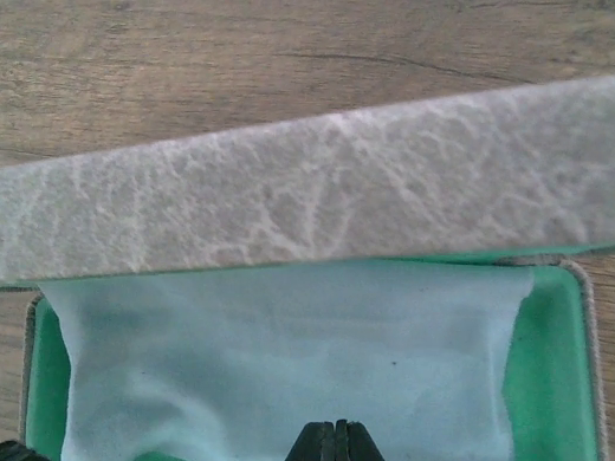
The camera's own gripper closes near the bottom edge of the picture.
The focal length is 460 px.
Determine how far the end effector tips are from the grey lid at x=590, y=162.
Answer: 7.3 centimetres
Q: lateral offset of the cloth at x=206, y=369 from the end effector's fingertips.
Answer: 3.6 centimetres left
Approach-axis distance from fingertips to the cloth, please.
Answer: 3.5 centimetres
